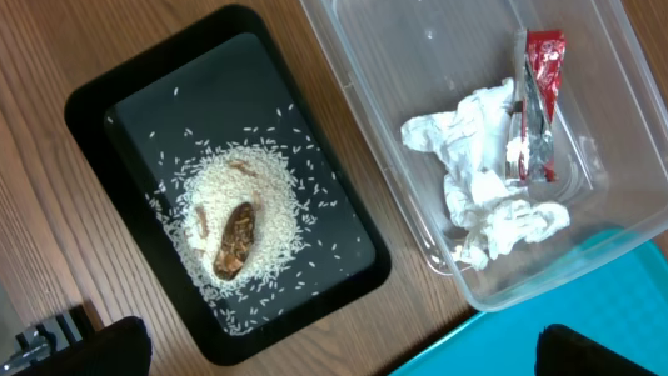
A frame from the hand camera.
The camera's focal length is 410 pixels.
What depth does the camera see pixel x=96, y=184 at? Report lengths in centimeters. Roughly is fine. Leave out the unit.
38

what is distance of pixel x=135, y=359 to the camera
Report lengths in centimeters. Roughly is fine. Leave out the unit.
9

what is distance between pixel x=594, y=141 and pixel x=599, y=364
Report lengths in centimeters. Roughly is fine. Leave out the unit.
36

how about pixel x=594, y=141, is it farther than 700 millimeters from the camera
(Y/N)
N

